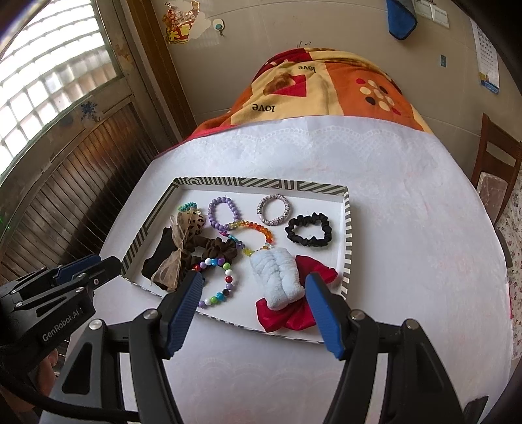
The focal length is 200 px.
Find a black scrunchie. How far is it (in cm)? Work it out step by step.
Pixel: (301, 219)
Edge pixels: (284, 229), (331, 229)
Size in the image = 331 - 284 = 47 px
True size ~ 6.8 cm
Distance = focal length * true size / size in the image = 200 * 6.8 / 47 = 28.9 cm
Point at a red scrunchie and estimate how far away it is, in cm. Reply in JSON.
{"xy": [296, 315], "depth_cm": 19.6}
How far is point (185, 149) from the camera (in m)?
0.44
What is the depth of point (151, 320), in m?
0.07
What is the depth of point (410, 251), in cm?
22.7
